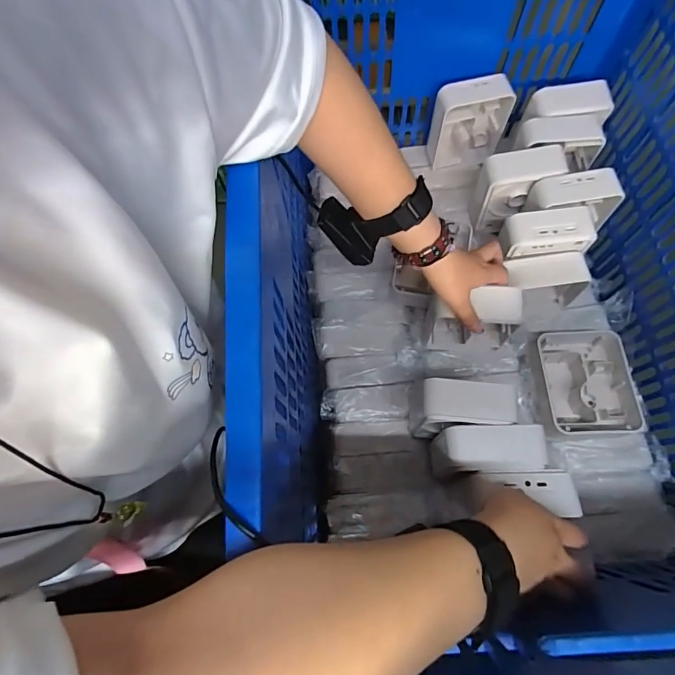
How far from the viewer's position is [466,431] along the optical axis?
16.34 inches

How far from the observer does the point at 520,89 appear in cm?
61.2

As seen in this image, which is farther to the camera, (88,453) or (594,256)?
(594,256)

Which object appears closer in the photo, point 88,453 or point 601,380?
point 88,453

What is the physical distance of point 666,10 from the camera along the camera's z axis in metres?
0.468

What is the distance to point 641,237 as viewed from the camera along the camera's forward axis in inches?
21.11

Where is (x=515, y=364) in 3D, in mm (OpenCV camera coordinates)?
(238, 36, 565)

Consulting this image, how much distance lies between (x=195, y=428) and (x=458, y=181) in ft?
1.877

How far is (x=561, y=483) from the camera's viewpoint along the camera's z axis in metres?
0.394

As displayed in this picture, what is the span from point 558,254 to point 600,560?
0.351 metres

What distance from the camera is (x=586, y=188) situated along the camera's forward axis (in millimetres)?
498

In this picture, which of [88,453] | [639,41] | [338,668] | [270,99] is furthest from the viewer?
[639,41]

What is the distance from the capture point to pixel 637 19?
0.508 m

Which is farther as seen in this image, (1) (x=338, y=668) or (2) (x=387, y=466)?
(2) (x=387, y=466)

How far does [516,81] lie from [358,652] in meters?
0.691

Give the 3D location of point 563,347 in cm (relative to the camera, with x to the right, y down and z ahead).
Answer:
(30.0, 1.3, 56.1)

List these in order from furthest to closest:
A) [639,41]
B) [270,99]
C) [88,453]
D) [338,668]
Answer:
[639,41] > [270,99] > [88,453] > [338,668]

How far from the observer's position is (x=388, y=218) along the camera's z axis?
0.374m

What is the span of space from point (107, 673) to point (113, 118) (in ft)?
0.705

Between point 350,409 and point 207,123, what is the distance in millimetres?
393

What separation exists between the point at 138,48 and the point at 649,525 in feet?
2.071

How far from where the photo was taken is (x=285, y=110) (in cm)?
28.0

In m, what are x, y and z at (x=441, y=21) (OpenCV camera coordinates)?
(0.128, -0.390, 0.520)
